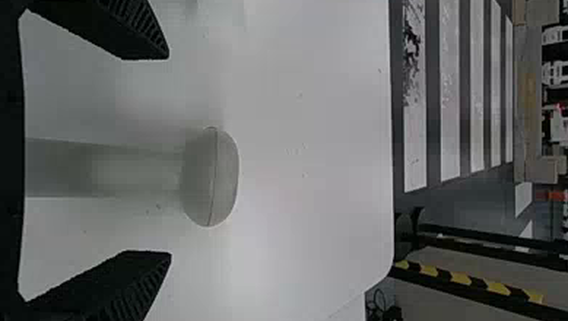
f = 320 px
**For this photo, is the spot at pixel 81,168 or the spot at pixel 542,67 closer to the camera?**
spot at pixel 81,168

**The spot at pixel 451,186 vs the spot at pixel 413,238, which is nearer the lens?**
spot at pixel 413,238

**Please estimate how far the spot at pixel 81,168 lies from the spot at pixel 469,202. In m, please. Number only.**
3.89

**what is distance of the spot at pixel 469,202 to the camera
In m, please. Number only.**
3.42

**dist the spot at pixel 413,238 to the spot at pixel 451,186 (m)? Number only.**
1.21

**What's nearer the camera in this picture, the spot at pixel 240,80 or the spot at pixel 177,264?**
spot at pixel 177,264

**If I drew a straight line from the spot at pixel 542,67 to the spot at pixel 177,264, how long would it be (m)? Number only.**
9.05

